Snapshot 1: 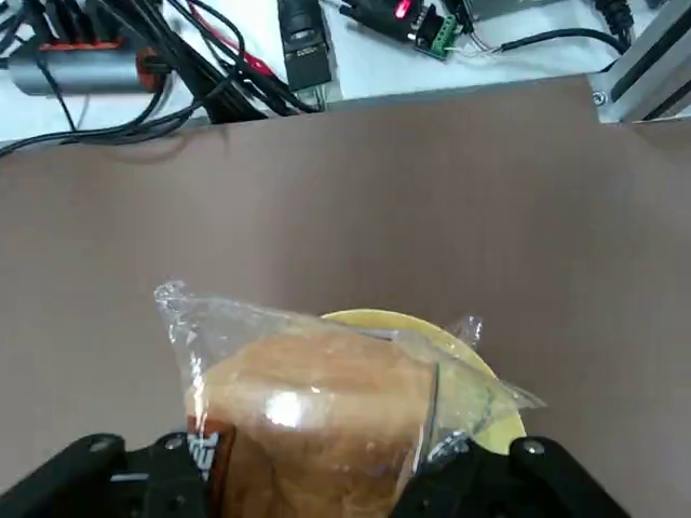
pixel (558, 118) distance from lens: 0.294 m
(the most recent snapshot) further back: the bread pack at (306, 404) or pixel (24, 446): pixel (24, 446)
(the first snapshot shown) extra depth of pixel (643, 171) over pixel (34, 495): 0.196 m
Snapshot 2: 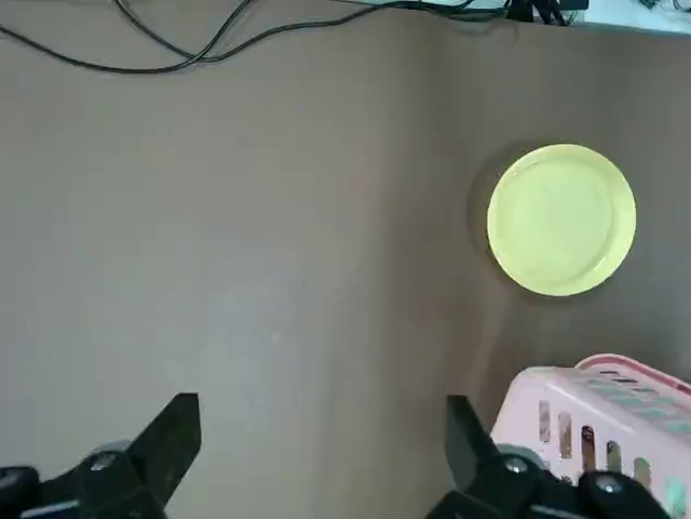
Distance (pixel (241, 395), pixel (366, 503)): 0.219 m
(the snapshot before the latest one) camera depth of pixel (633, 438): 0.248 m
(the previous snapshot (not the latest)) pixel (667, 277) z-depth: 0.266 m
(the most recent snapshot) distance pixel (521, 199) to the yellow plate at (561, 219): 0.059 m
